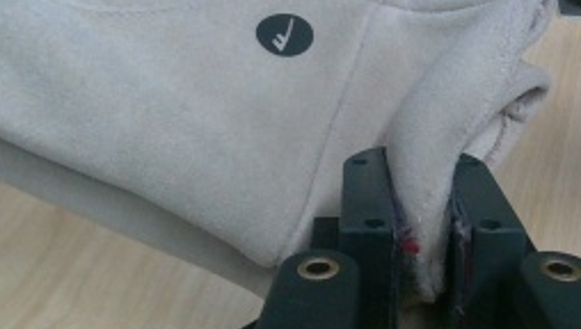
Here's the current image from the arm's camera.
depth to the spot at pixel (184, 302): 27cm
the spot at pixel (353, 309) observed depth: 6cm
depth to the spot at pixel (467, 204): 8cm
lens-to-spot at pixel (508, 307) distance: 7cm
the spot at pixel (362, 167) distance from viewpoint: 10cm
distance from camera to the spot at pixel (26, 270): 30cm
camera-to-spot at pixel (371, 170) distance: 10cm
